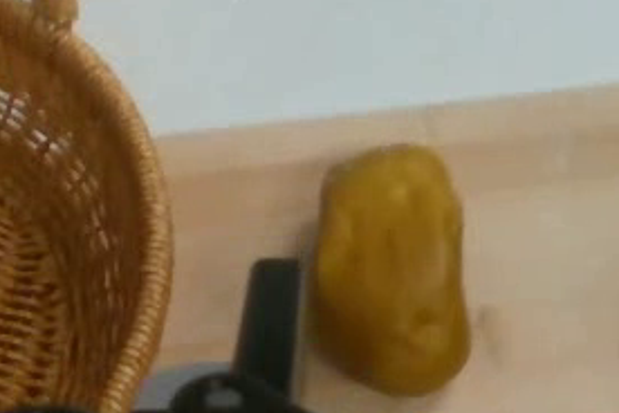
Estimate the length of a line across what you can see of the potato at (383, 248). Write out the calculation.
Physical size ≈ 8.8 cm
Endpoints: (378, 148), (392, 396)
Apparent size = sqrt((392 - 378)^2 + (396 - 148)^2) = 248 px
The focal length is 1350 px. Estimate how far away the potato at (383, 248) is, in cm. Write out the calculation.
Distance = focal length * physical size / apparent size = 1350 * 8.8 / 248 = 47.9 cm
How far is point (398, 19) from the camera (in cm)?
59.7
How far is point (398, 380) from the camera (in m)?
0.458
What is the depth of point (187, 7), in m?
0.600
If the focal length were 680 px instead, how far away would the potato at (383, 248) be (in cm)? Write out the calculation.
Distance = focal length * physical size / apparent size = 680 * 8.8 / 248 = 24.1 cm
